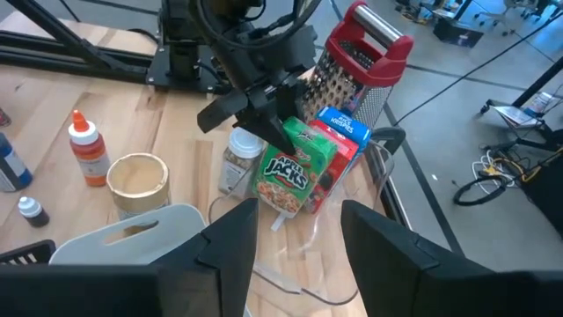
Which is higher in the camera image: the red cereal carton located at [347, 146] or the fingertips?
The red cereal carton located at [347, 146] is higher in the camera image.
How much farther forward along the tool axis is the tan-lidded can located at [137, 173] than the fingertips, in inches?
6.9 inches along the approach axis.
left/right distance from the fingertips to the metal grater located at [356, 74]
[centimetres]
It comes to 9.5 centimetres right.
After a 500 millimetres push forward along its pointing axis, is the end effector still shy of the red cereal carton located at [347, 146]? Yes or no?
no
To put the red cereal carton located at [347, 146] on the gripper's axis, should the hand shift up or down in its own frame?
To aim directly at the red cereal carton located at [347, 146], the end effector must shift, in its own frame, down.
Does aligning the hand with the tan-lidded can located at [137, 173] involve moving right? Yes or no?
no
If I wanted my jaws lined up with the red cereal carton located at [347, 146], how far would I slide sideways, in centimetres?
Roughly 7.5 centimetres right for the red cereal carton located at [347, 146].
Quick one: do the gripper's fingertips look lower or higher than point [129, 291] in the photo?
In the photo, the gripper's fingertips appear higher than point [129, 291].
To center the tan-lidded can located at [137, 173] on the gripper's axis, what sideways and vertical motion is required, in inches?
Aligning the claw with the tan-lidded can located at [137, 173] in the tool frame takes 6.2 inches left and 2.4 inches down.
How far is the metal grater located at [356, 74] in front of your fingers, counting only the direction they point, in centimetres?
Around 31.3 centimetres to go.
